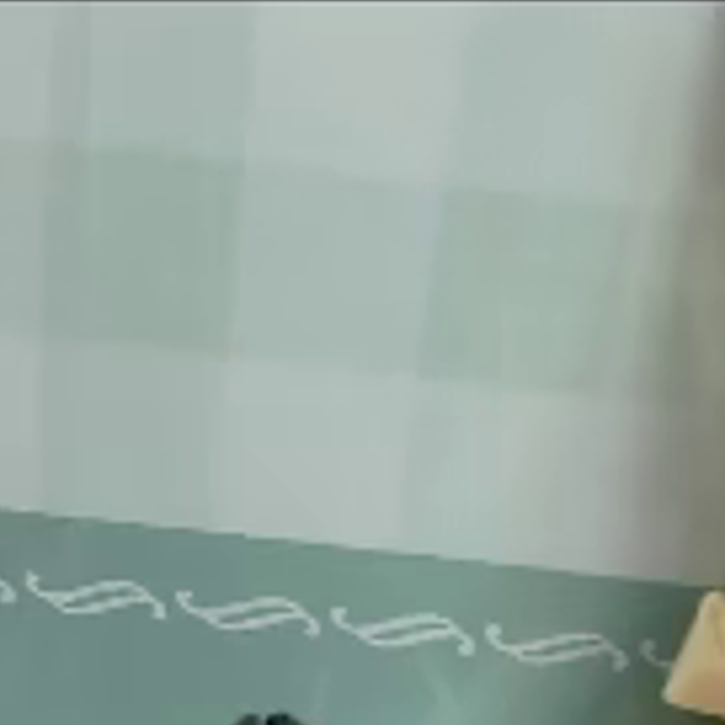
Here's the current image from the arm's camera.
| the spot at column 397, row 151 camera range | 0.27 m. |
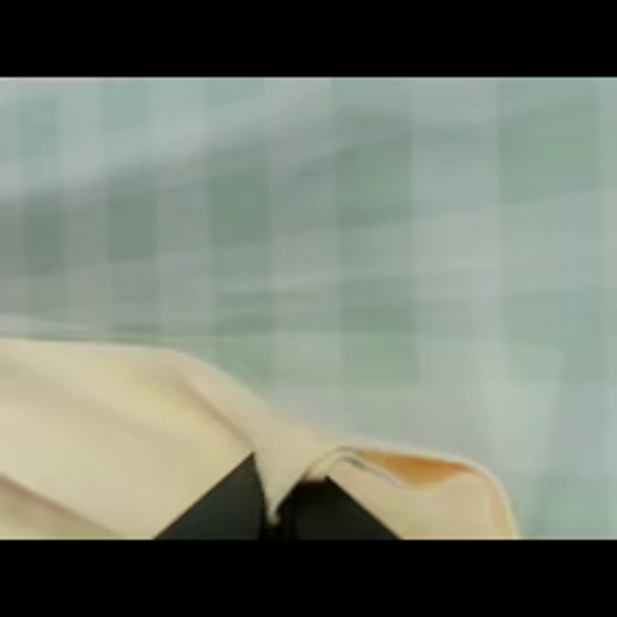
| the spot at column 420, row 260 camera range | 0.31 m. |
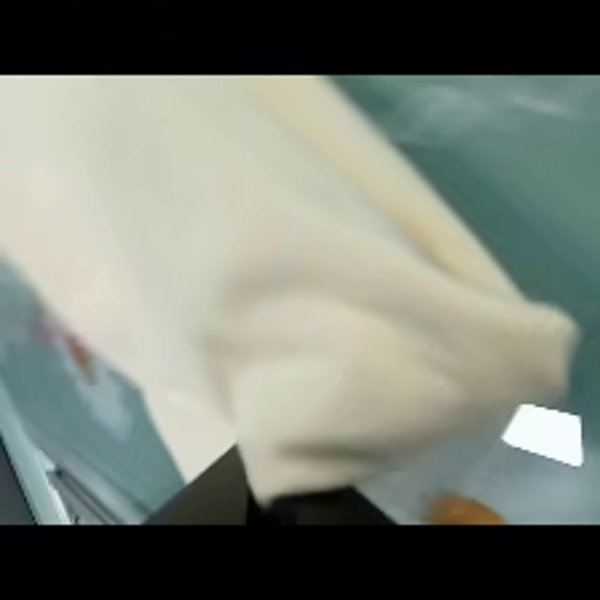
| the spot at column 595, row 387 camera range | 0.13 m. |
